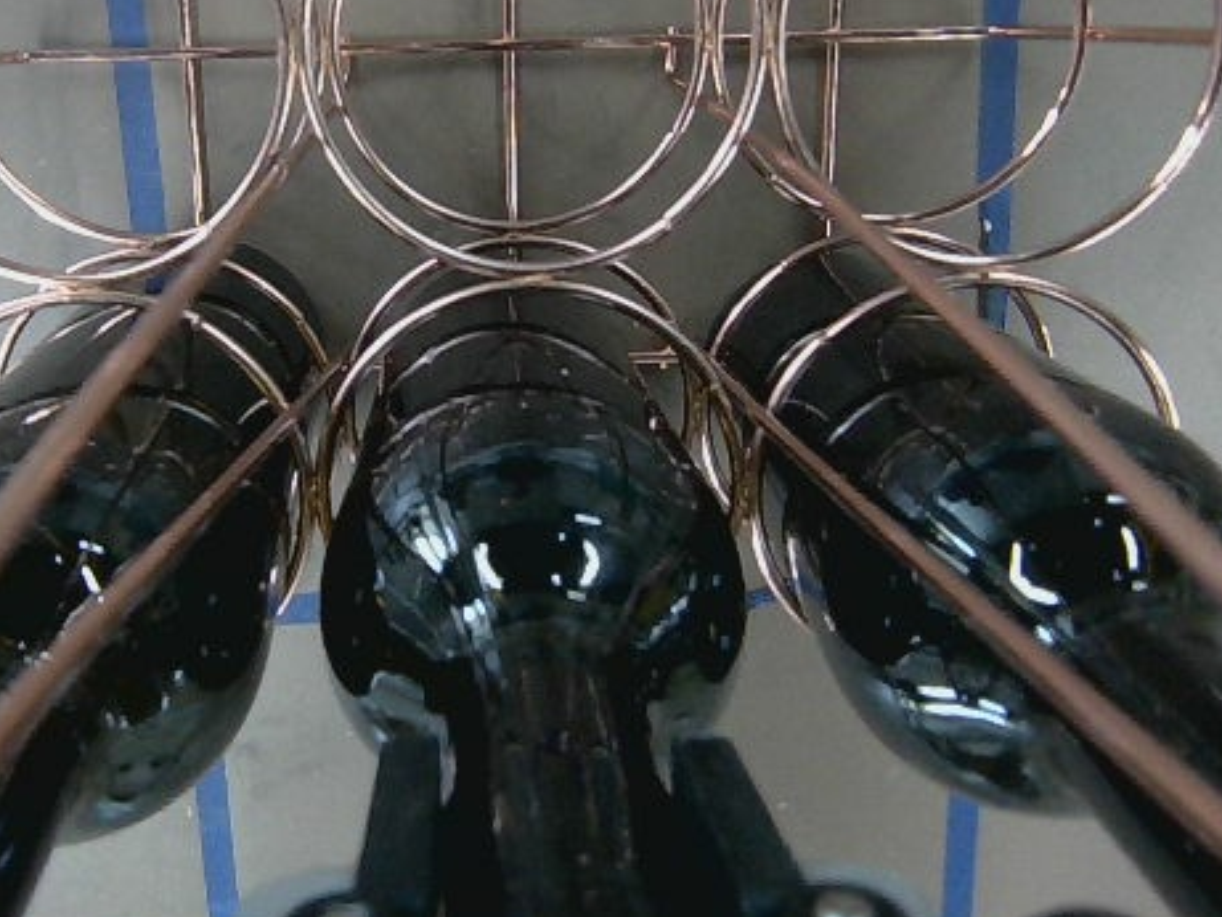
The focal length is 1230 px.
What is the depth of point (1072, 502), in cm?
18.9
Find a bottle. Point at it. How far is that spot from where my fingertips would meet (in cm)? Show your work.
Where the fingertips would meet: pixel (554, 804), depth: about 16.0 cm
Bottle: pixel (531, 571), depth: about 17.6 cm
Ahead = object depth - fingertip depth = 17.6 - 16.0 = 1.6 cm
Right of the fingertips: about -0.2 cm
Down from the fingertips: about -2.8 cm
Distance = sqrt(ahead^2 + right^2 + down^2) = sqrt(1.6^2 + (-0.2)^2 + (-2.8)^2) = 3.2 cm
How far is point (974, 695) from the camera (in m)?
0.197
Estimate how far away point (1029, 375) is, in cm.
20.6
